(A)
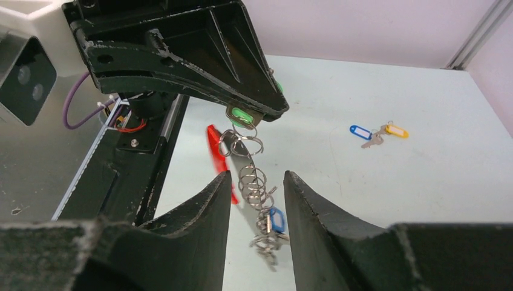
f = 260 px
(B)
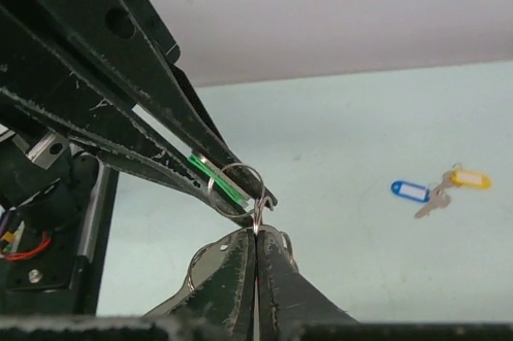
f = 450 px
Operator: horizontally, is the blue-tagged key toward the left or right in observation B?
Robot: right
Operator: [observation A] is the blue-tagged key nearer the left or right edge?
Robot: right
